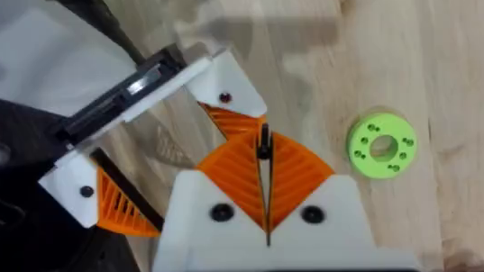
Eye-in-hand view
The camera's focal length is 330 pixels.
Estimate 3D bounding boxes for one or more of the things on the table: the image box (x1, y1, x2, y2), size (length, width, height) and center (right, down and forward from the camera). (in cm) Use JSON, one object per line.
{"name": "lime green round disc", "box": [347, 113, 417, 178], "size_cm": [9.0, 8.4, 2.2], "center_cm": [18.1, 1.0, 42.9]}

